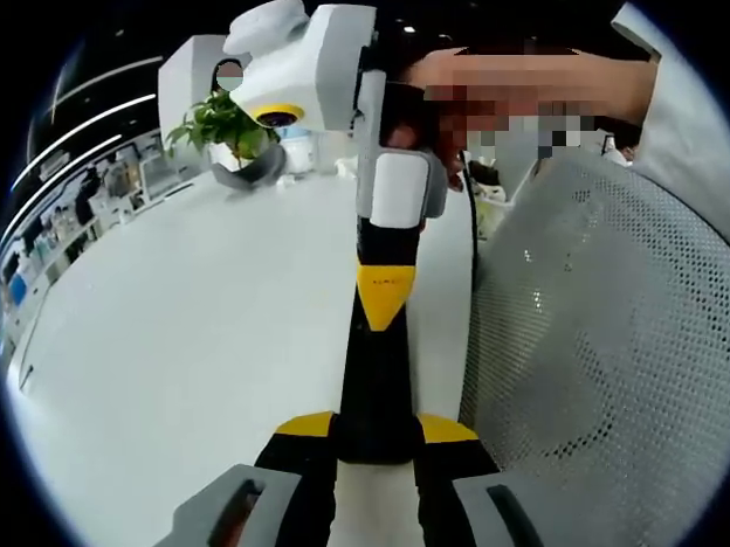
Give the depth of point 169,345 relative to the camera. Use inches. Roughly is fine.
6 inches
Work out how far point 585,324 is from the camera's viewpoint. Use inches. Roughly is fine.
4 inches
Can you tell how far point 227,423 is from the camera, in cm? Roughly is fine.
11 centimetres
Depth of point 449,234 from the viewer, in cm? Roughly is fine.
29 centimetres
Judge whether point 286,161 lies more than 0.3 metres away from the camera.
Yes
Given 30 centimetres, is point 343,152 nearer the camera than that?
No
